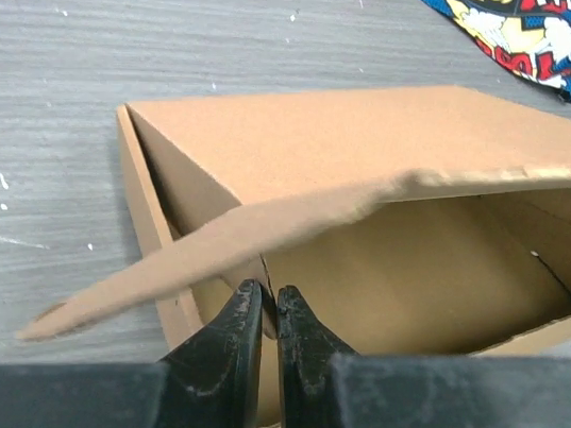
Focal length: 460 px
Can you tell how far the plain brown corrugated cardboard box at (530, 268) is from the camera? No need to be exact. 0.33 m.
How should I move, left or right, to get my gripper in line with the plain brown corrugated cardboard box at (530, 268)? Right.
